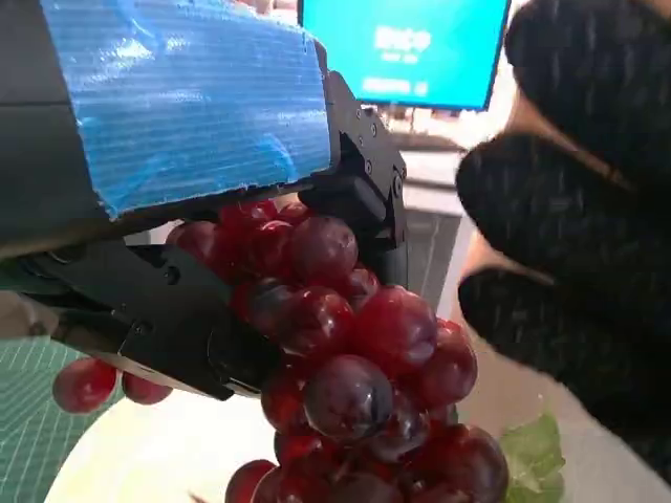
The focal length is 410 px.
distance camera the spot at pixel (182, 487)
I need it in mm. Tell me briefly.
267 mm or so.

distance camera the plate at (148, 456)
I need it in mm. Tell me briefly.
264 mm or so.

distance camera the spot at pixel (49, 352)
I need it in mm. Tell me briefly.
387 mm or so.

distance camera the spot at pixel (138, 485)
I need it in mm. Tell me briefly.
250 mm or so.

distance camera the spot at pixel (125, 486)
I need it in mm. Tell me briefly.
242 mm or so.

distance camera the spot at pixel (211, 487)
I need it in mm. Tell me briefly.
272 mm or so.

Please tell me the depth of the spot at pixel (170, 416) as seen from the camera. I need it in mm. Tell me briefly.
Looks like 287 mm.

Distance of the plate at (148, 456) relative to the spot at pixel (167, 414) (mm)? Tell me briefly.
Just about 29 mm.

